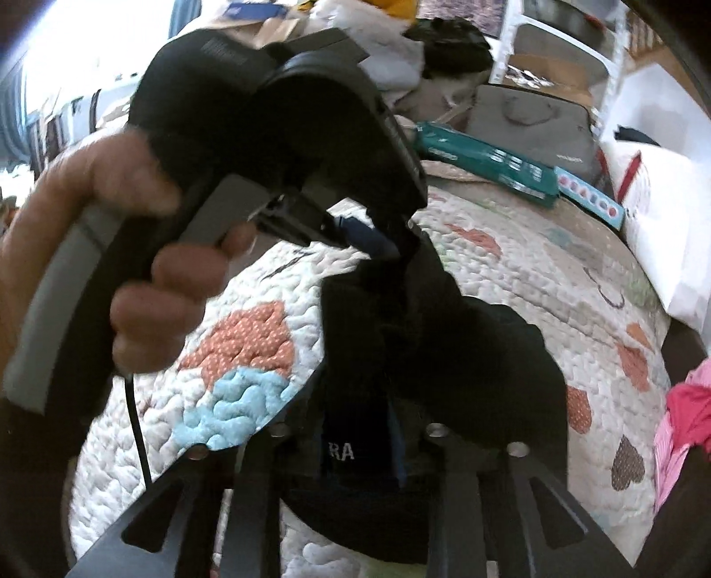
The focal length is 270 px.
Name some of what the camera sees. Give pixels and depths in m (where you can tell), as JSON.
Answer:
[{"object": "black pants", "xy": [467, 351]}, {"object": "quilt", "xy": [533, 276], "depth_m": 0.301}]

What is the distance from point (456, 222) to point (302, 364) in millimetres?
323

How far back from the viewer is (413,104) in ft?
2.16

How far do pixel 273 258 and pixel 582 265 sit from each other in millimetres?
550

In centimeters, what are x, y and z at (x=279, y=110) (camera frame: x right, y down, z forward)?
(-2.1, -5.7, 6.3)

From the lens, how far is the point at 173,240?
2.69 inches

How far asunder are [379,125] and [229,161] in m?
0.05

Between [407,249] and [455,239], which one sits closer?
[407,249]

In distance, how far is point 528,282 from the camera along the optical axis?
0.986ft

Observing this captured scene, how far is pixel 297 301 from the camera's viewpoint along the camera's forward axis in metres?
0.24

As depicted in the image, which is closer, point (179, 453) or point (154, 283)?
point (154, 283)

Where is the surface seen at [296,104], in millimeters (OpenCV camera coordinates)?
(-17, -60, 64)

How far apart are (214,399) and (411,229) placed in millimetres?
170

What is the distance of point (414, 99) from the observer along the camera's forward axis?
0.65 meters

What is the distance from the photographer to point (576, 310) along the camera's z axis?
0.906ft

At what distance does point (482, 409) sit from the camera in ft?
0.47

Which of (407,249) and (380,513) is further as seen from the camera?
(407,249)

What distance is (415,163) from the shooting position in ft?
0.34
